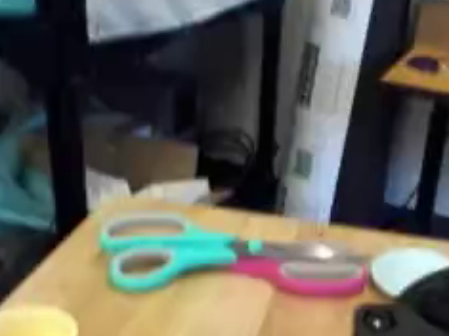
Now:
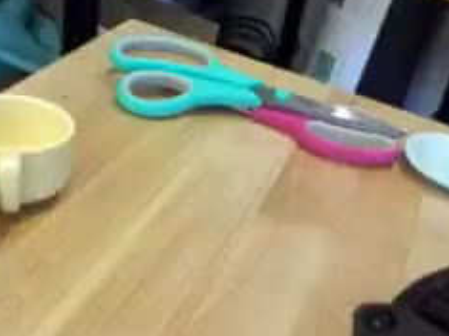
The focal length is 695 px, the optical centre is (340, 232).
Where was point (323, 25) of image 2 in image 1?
[296, 126]
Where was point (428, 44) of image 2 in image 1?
[398, 124]
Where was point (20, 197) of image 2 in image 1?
out of view
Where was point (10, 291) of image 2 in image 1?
out of view
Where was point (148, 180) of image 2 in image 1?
out of view
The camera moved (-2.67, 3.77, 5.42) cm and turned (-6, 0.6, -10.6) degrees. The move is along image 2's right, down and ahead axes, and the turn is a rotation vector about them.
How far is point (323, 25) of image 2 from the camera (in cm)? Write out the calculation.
Match in image 1: (296, 126)
Lens distortion: small
Corrected for the turn = (296, 126) rotated by (6, -0.6, 10.6) degrees = (315, 43)
Parallax in y = 43 − 25 = 18 px
Pixels from centre = 43 − 232 = -189 px
Depth = (focal length × move down − pixels from centre × move ahead) / parallax = (695 × 3.77 − (-189) × 5.42) / 18 = (2620.15 − (-1024.38)) / 18 = 3644.53 / 18 = 202.5 cm
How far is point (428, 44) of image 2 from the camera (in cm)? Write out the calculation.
Match in image 1: (398, 124)
Lens distortion: small
Corrected for the turn = (398, 124) rotated by (6, -0.6, 10.6) degrees = (418, 61)
Parallax in y = 61 − 44 = 17 px
Pixels from centre = 61 − 232 = -171 px
Depth = (focal length × move down − pixels from centre × move ahead) / parallax = (695 × 3.77 − (-171) × 5.42) / 17 = (2620.15 − (-926.82)) / 17 = 3546.97 / 17 = 208.6 cm
